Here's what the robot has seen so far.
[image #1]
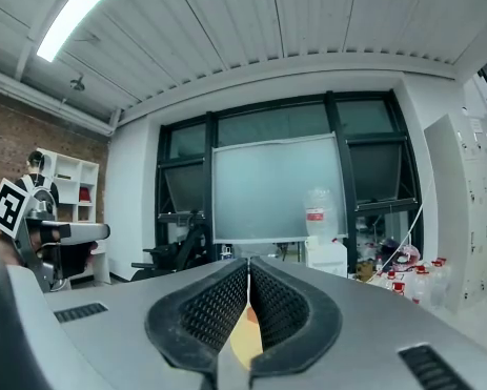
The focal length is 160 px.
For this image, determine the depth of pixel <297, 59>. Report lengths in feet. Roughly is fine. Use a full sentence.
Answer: The depth of pixel <297, 59> is 5 feet.
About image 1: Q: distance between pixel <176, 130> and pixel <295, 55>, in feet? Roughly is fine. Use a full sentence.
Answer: From pixel <176, 130> to pixel <295, 55> it is 7 feet.
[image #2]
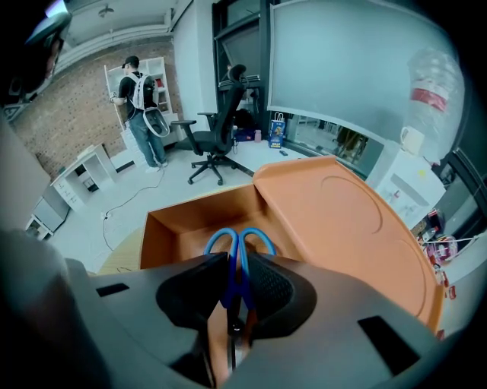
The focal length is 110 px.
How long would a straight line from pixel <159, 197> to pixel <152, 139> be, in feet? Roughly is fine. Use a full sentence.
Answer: The segment joining pixel <159, 197> and pixel <152, 139> has a length of 3 feet.
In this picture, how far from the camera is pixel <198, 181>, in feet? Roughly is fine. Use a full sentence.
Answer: From the lens, pixel <198, 181> is about 5 feet away.
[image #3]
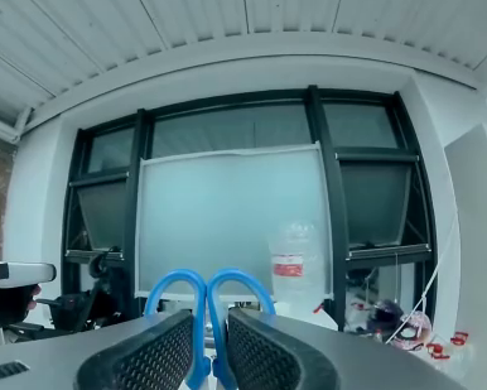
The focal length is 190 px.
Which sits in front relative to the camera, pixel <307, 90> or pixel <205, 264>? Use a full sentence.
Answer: Of pixel <205, 264> and pixel <307, 90>, the one nearer the lens is pixel <205, 264>.
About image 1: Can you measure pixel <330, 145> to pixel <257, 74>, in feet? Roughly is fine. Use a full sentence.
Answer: distance from pixel <330, 145> to pixel <257, 74> is roughly 4 feet
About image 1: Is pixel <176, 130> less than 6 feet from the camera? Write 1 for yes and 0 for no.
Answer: 0
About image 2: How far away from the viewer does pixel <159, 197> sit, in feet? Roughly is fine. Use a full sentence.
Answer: In camera coordinates, pixel <159, 197> has a depth of 4 feet.
